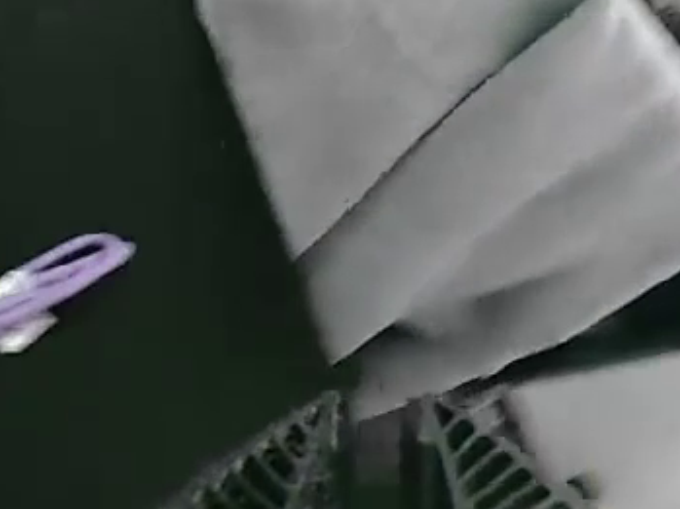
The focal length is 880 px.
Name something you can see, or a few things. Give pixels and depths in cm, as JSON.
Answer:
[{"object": "purple pull strap", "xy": [36, 283], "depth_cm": 43.1}]

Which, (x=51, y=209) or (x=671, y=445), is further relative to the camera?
(x=671, y=445)

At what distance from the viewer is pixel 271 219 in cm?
56.2

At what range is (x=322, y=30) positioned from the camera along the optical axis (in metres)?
0.496

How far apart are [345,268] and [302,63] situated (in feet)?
0.454

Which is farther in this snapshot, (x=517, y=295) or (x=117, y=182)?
(x=517, y=295)

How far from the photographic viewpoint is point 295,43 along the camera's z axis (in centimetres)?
50.6

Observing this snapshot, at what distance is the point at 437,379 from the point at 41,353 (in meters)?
0.345

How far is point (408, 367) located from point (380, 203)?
0.200 meters

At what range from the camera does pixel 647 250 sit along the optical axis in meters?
0.592

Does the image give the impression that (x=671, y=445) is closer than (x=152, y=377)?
No

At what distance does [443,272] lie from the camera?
0.574 meters

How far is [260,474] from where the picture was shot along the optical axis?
112 millimetres

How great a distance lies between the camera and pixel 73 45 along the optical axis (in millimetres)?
494

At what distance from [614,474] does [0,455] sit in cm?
115.1

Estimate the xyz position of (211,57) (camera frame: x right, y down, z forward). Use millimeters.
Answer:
(-79, -122, 567)

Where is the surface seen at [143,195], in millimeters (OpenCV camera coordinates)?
(-106, -31, 497)

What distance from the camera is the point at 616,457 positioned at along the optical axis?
4.491 feet
